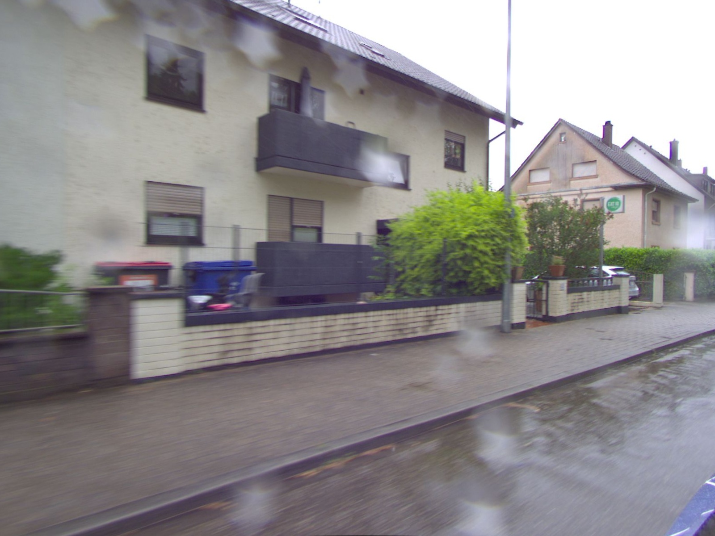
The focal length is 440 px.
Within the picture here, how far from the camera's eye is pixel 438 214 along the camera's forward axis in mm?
9385

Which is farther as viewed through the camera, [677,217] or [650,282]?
[677,217]

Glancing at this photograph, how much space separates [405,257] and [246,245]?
3.84m

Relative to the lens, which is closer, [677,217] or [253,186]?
[253,186]

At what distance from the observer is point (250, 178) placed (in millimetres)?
10630

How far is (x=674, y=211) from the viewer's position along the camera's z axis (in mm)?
30140

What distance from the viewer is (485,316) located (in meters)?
8.90

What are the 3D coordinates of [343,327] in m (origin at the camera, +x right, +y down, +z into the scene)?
(-0.22, 0.86, 6.70)

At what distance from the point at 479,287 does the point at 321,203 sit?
5.13m

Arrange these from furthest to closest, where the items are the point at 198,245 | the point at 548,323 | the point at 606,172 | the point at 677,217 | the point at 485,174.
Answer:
1. the point at 677,217
2. the point at 606,172
3. the point at 485,174
4. the point at 548,323
5. the point at 198,245

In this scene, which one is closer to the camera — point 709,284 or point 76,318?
point 76,318

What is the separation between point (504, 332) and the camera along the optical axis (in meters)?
8.82

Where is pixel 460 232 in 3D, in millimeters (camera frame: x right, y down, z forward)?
(1967, -665, 8453)

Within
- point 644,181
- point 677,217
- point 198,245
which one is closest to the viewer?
point 198,245

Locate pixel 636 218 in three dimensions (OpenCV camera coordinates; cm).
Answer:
(1698, -288, 2671)

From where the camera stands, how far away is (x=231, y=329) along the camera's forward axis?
563 centimetres

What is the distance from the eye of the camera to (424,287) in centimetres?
839

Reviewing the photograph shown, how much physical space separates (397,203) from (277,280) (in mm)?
5338

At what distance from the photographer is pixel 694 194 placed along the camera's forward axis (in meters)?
31.0

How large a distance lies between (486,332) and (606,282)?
8.29 meters

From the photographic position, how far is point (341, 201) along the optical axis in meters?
12.4

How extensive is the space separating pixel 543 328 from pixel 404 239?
3.45 meters

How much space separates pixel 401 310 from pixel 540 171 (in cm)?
2802
